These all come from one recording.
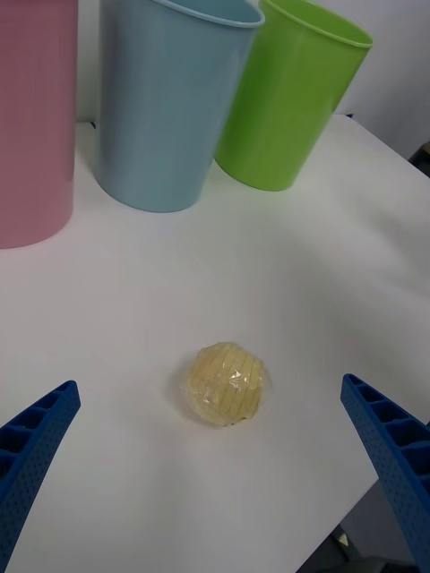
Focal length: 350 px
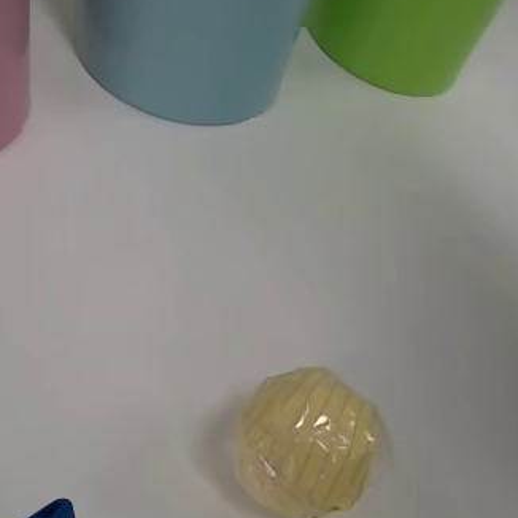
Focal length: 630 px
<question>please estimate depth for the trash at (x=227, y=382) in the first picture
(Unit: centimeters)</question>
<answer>27.8 centimetres</answer>
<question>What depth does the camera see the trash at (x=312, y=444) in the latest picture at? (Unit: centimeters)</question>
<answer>26.6 centimetres</answer>
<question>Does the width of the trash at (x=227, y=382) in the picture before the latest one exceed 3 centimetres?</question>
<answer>Yes</answer>
